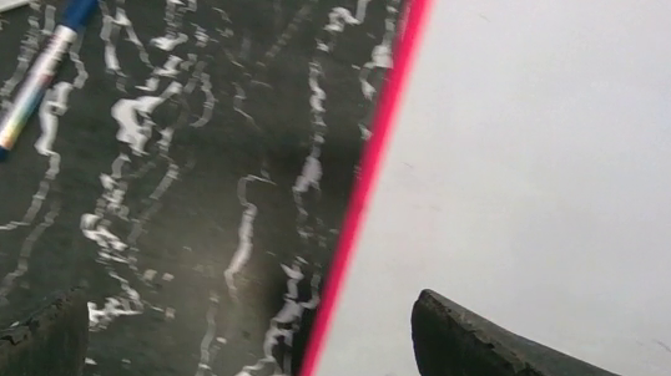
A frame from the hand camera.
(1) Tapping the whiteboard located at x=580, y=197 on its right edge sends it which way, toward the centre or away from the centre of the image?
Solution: toward the centre
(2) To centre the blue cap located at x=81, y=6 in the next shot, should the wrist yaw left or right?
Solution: left
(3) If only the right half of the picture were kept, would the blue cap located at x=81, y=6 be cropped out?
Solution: yes
